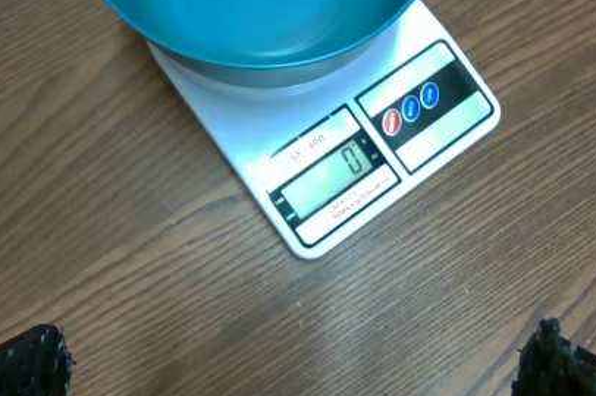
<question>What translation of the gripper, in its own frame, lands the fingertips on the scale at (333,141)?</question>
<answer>right 1.9 cm / down 2.6 cm / forward 18.5 cm</answer>
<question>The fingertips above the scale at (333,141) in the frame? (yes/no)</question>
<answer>no</answer>
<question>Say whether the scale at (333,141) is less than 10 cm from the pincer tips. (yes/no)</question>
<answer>no</answer>
